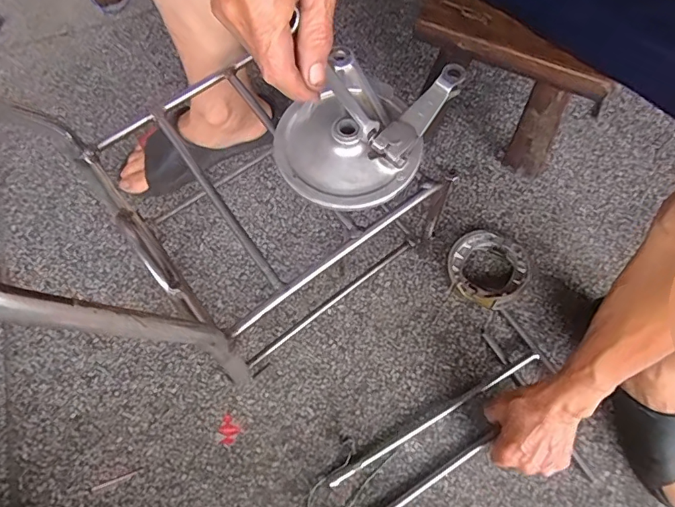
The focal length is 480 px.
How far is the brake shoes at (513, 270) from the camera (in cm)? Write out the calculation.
Edge pixels: (447, 268), (531, 268)
Physical span ~ 10.8 cm
Span in the image = 531 - 447 = 84 px
Depth = focal length * physical span / span in the image = 480 * 10.8 / 84 = 61.7 cm
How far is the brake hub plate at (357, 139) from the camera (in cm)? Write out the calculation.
Edge pixels: (448, 64), (369, 208)
Physical span ~ 14.3 cm
Span in the image = sqrt((448 - 369)**2 + (208 - 64)**2) = 164 px
Depth = focal length * physical span / span in the image = 480 * 14.3 / 164 = 41.9 cm
